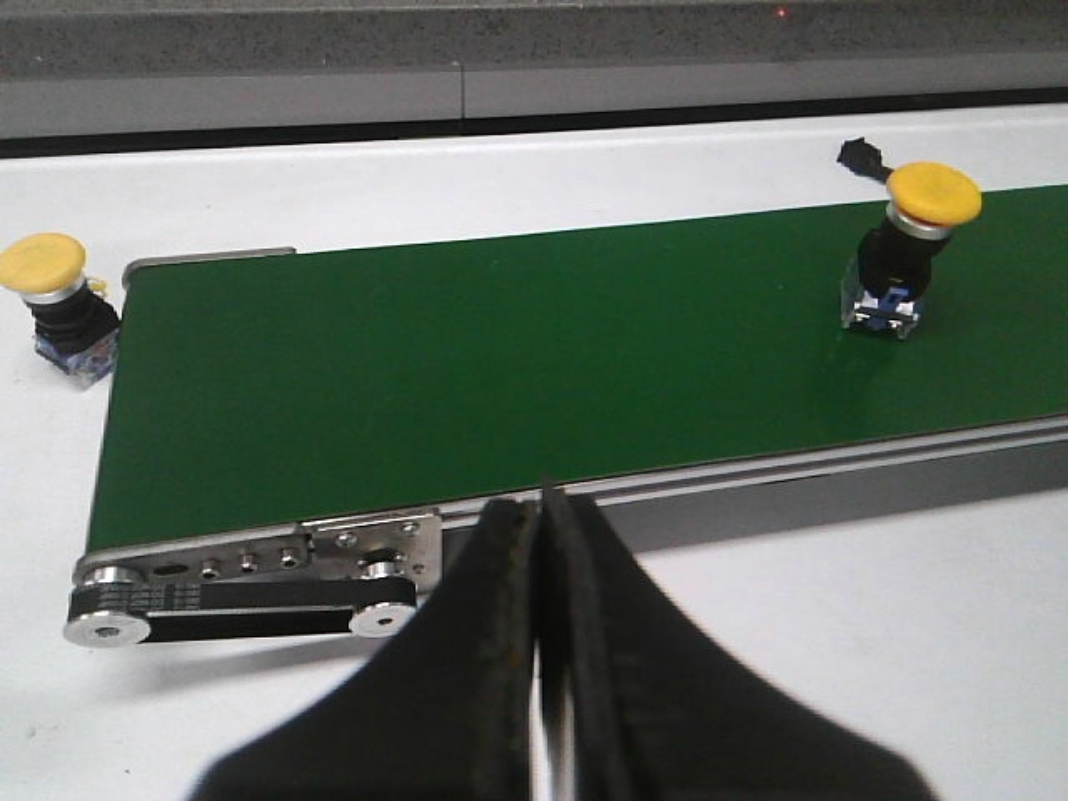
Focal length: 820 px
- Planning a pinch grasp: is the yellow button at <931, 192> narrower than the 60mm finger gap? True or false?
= true
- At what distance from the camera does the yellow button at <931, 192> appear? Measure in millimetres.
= 334
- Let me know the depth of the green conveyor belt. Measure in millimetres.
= 351
